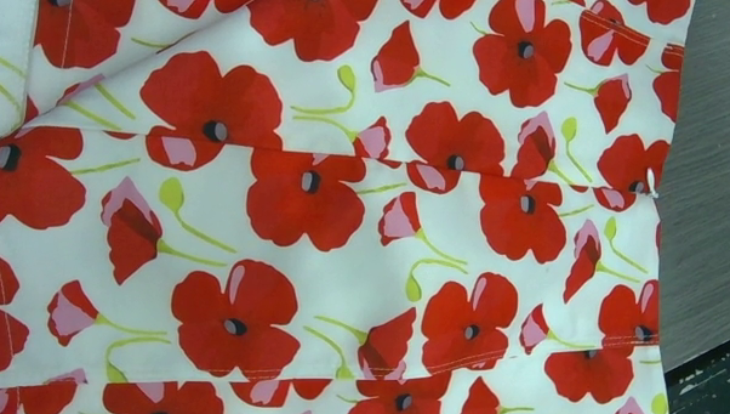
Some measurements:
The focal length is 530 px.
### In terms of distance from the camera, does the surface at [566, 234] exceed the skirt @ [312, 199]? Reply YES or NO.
YES

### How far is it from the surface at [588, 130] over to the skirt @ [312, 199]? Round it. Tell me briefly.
18 centimeters

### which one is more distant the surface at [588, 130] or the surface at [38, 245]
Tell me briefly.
The surface at [588, 130].

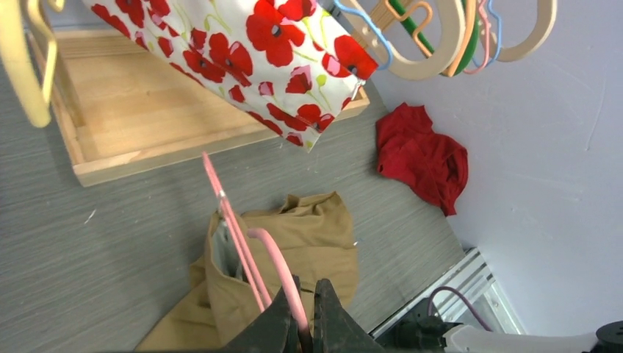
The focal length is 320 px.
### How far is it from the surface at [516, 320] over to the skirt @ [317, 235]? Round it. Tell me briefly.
53 centimeters

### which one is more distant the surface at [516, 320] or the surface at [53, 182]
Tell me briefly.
The surface at [516, 320].

